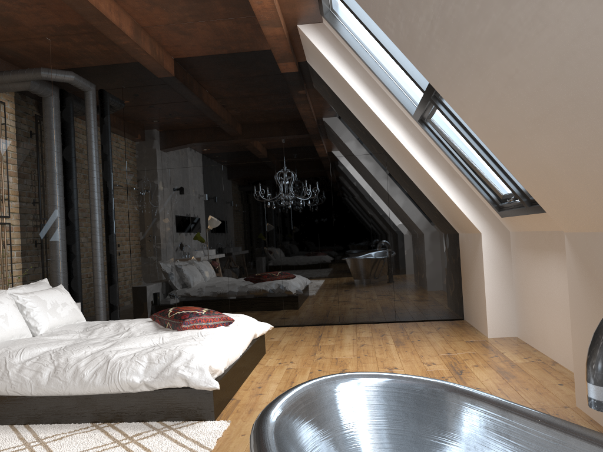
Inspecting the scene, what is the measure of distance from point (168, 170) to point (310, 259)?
2.07m

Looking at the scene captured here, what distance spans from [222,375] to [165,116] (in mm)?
4061

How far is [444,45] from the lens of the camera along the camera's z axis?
253 centimetres

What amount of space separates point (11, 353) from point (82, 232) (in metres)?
3.34

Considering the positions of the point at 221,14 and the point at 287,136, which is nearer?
the point at 221,14

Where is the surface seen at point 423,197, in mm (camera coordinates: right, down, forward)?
(1436, -336, 6137)

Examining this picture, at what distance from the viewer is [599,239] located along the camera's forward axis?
8.53ft

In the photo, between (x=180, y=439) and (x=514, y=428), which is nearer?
(x=514, y=428)

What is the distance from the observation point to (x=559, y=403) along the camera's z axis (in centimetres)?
306

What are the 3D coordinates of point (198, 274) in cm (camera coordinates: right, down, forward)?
(-126, 60, 640)

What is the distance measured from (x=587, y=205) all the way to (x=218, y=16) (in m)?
4.15

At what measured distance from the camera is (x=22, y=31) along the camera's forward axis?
17.1 ft

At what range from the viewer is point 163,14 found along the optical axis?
206 inches

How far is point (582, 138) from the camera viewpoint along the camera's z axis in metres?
2.06

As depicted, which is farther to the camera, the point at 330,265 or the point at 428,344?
the point at 330,265

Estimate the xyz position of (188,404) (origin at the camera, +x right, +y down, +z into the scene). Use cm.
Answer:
(-67, 106, 310)

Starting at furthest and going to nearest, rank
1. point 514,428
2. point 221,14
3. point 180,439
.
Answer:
point 221,14
point 180,439
point 514,428

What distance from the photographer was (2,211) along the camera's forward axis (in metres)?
4.75

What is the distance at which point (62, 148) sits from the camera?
260 inches

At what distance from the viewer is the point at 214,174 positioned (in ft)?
21.0

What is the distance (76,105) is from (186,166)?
163 cm

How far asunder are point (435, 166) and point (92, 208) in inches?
159

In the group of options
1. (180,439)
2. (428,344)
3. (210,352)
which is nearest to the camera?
(180,439)
